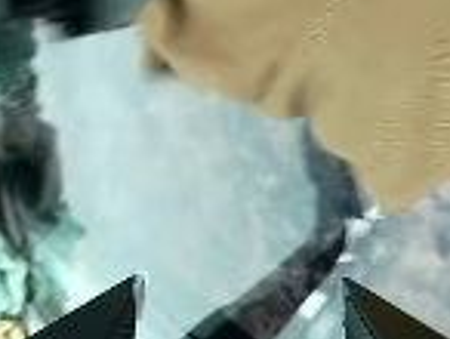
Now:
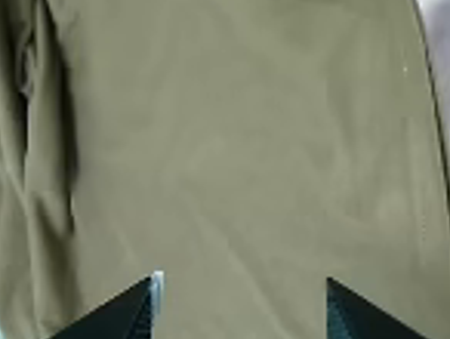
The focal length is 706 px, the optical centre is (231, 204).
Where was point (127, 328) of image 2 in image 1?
on the gripper
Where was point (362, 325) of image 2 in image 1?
on the gripper
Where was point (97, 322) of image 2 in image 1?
on the gripper
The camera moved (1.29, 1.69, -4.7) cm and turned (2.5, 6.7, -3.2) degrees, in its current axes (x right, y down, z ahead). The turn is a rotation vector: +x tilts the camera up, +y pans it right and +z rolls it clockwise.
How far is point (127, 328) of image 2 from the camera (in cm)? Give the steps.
Match in image 1: it moves with the camera, so can't triangulate
Depth by eye: about 13.5 cm
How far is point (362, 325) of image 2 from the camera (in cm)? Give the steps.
Match in image 1: it moves with the camera, so can't triangulate
Depth by eye: about 13.8 cm
